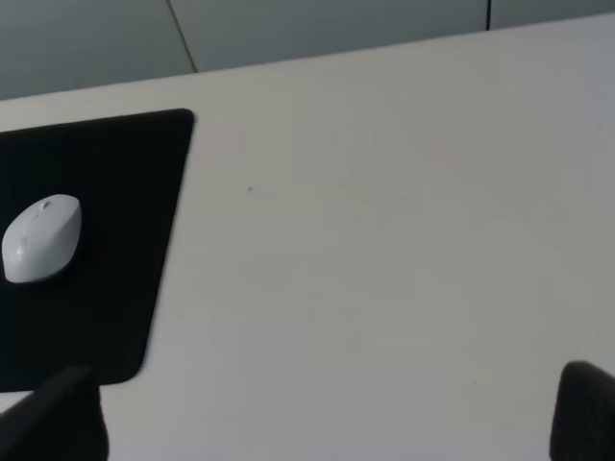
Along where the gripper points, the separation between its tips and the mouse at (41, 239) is 0.360 meters.
